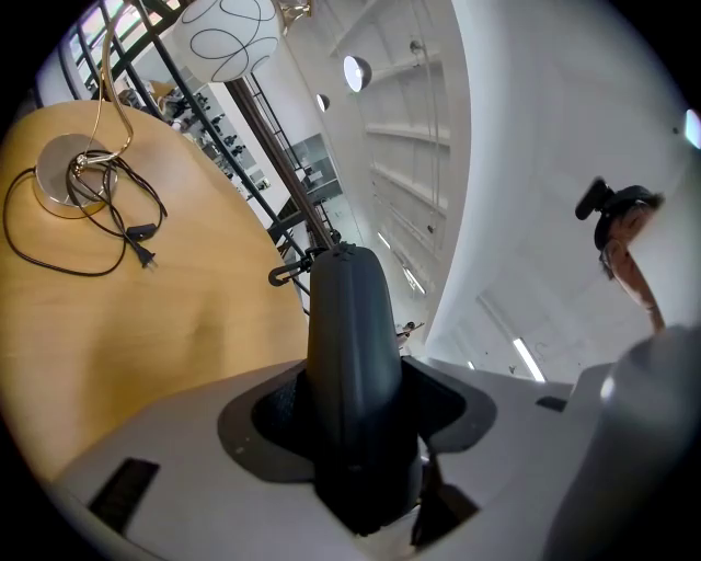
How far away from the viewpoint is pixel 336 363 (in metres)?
0.082

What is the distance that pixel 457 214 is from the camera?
138.1 cm

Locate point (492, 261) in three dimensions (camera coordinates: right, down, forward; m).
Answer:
(2.482, -0.335, 2.406)

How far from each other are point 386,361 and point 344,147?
20.909 ft

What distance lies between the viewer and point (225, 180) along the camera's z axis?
19.67 inches

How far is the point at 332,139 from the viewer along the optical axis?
171.21 inches

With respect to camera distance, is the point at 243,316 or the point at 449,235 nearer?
the point at 243,316

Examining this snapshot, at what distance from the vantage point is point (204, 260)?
308 mm

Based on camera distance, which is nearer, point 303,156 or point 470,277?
point 470,277

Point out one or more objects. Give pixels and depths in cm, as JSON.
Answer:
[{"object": "case", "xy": [348, 328], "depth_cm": 9.0}]

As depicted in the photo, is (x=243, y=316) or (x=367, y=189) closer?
(x=243, y=316)

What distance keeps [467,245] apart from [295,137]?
18.607 feet

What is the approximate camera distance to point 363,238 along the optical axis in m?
6.656

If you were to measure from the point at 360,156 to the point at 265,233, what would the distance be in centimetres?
597.0

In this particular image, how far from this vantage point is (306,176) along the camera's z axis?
5202mm

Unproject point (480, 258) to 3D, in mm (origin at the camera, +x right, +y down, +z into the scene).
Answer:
(1972, -342, 2164)

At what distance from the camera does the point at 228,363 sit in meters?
0.262

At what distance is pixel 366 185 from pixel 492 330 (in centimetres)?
606.4
